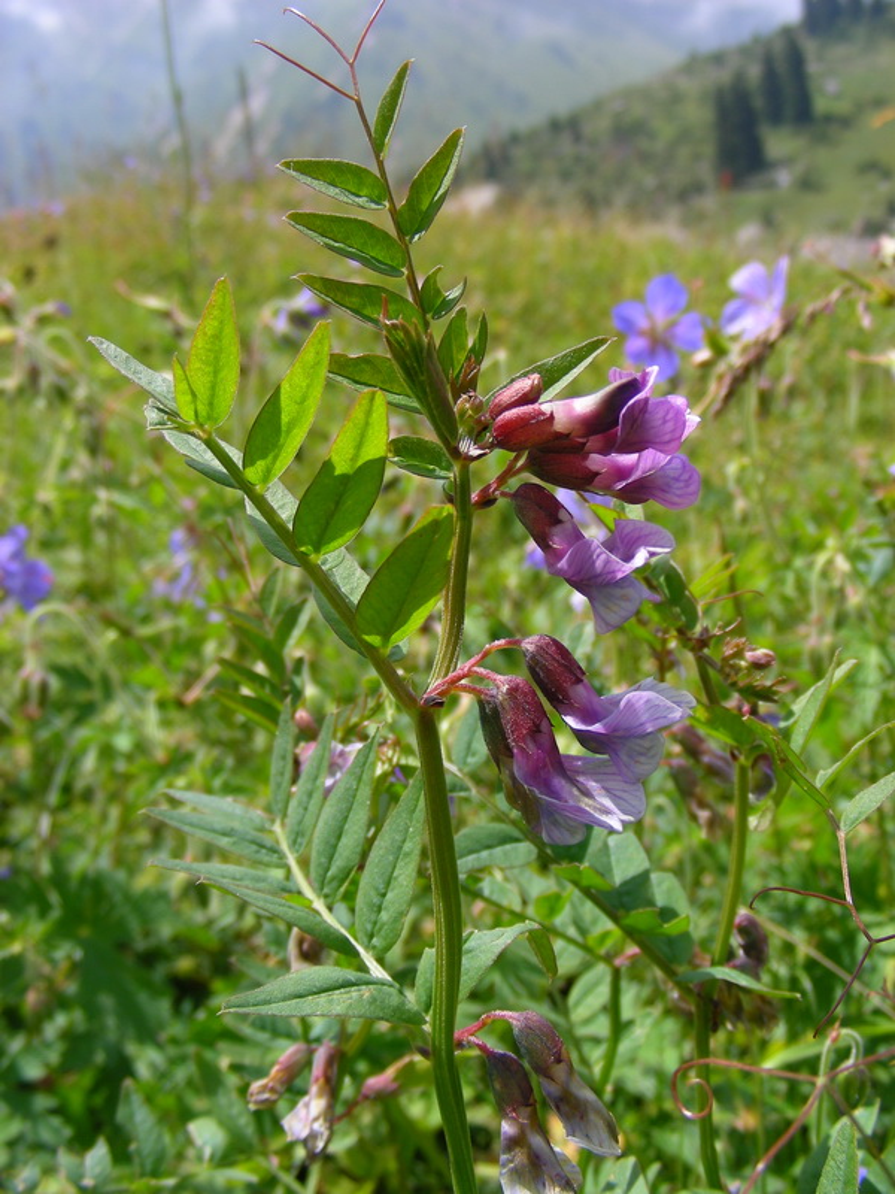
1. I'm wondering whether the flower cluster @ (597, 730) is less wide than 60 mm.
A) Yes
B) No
A
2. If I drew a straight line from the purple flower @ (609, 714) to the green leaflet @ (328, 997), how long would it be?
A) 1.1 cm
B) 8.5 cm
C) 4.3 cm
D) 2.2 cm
C
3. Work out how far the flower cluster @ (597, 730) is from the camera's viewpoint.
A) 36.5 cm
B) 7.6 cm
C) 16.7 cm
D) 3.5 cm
C
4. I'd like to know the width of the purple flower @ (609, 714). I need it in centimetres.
1.0 cm
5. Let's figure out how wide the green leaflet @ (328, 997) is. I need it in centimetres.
0.5 cm
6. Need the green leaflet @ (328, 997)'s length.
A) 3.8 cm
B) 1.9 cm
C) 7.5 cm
B
